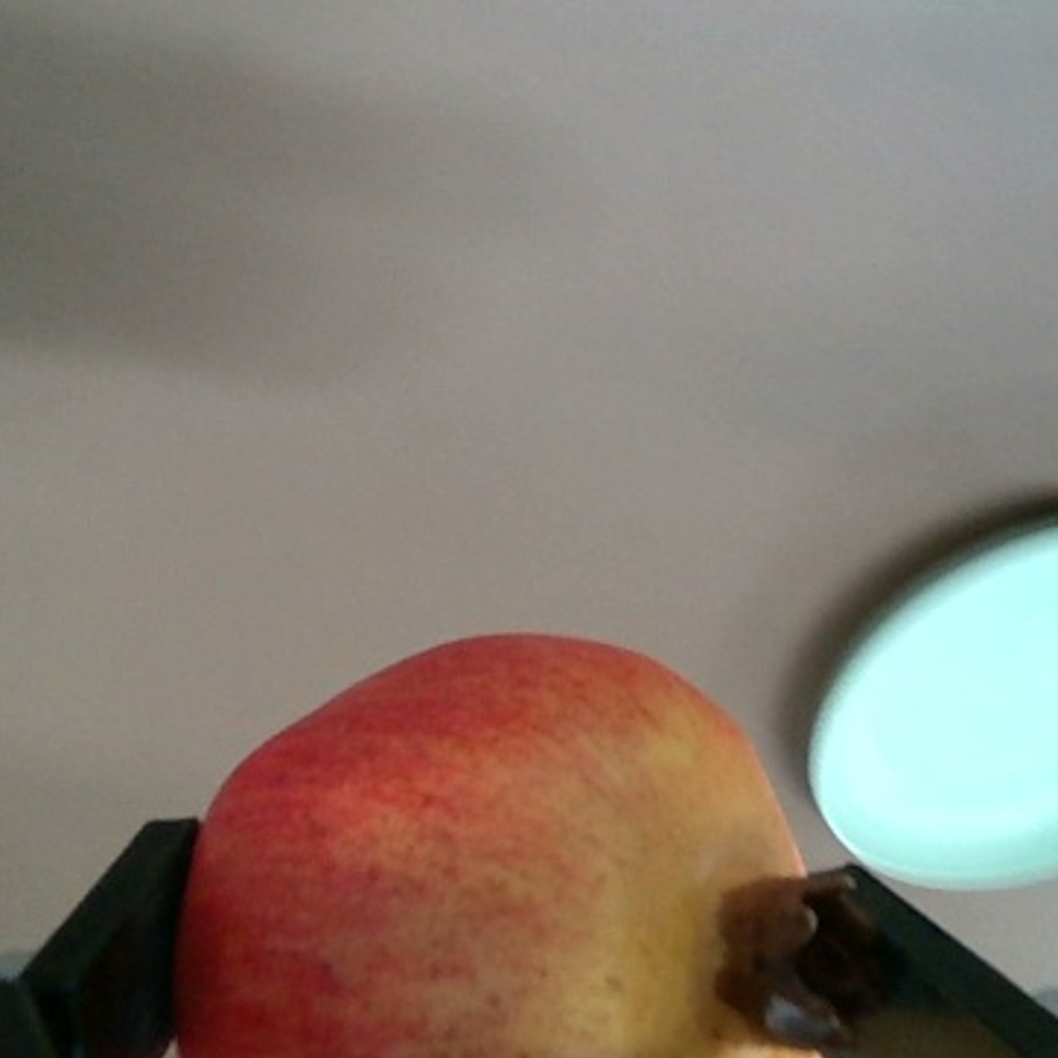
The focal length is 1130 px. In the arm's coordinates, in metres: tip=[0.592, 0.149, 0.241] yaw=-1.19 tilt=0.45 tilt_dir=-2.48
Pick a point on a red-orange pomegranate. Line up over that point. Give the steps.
Red-orange pomegranate: pixel (488, 893)
Where the gripper would land: (454, 232)
Gap right in the picture: about -0.005 m, ignoring height (the point only appears right of the landing spot because of the viewpoint)
Gap up in the picture: about 0.032 m, ignoring height (the point only appears below the landing spot because of the viewpoint)
Picture right, in the arm's axes = (cos(yaw), sin(yaw)) = (cos(-1.19), sin(-1.19)) = (0.372, -0.928)
Picture up, in the arm's axes = (-sin(yaw), cos(yaw)) = (0.928, 0.372)
Move = gap right * picture right + gap up * picture up = -0.005 * (0.372, -0.928) + 0.032 * (0.928, 0.372) = (0.028, 0.017) m
New position = tip + move = (0.592, 0.149) + (0.028, 0.017) = (0.620, 0.166) m
Distance to move = sqrt(0.028^2 + 0.017^2) = 0.033 m
Lined up before moving (within 0.02 m)? 0.033 >= 0.02, so no
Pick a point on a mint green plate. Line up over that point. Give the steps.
Mint green plate: pixel (1053, 700)
Where the gripper would land: (454, 232)
Gap right in the picture: about 0.260 m
Gap up in the picture: about -0.249 m
Picture right, in the arm's axes = (cos(yaw), sin(yaw)) = (cos(-1.19), sin(-1.19)) = (0.372, -0.928)
Picture up, in the arm's axes = (-sin(yaw), cos(yaw)) = (0.928, 0.372)
Move = gap right * picture right + gap up * picture up = 0.260 * (0.372, -0.928) + (-0.249) * (0.928, 0.372) = (-0.134, -0.334) m
New position = tip + move = (0.592, 0.149) + (-0.134, -0.334) = (0.458, -0.185) m
Distance to move = sqrt((-0.134)^2 + (-0.334)^2) = 0.360 m
Lined up before moving (within 0.02 m)? 0.360 >= 0.02, so no
